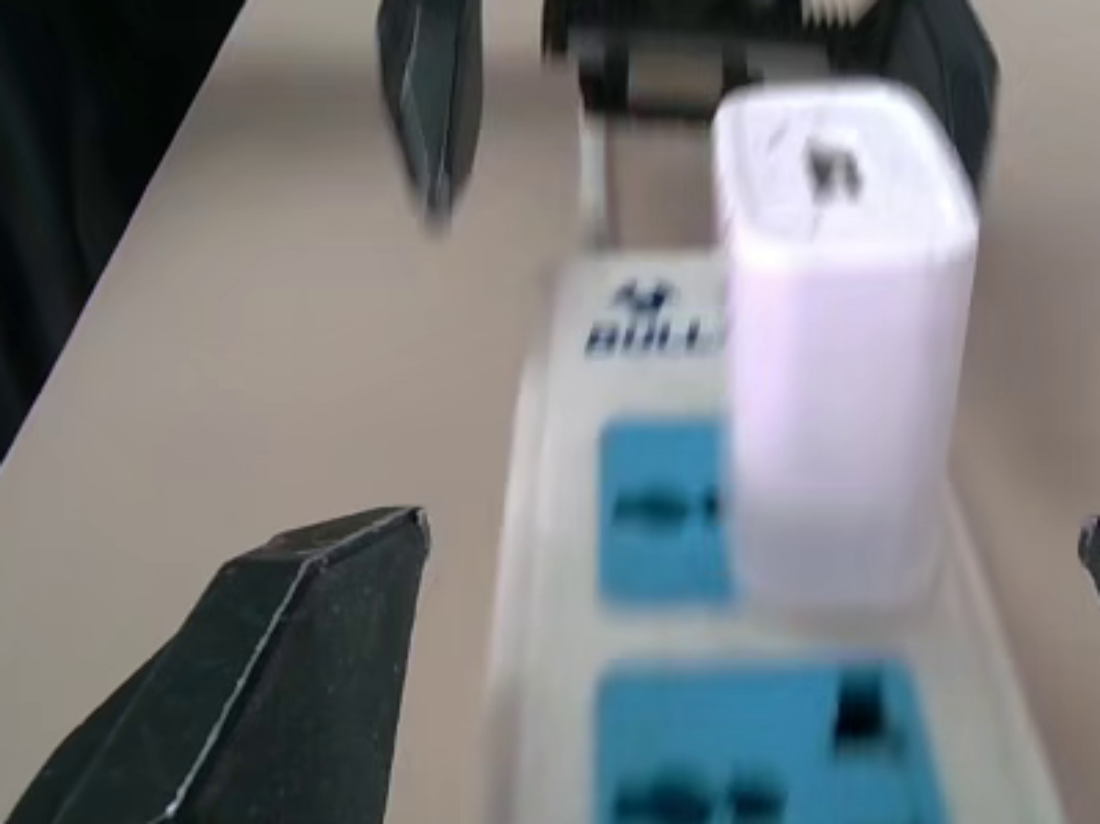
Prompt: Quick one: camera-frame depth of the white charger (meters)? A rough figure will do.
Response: Somewhere near 0.10 m.

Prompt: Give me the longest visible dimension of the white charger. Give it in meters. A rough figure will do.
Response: It measures roughly 0.06 m.

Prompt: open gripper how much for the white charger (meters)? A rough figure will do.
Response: My estimate is 0.02 m.

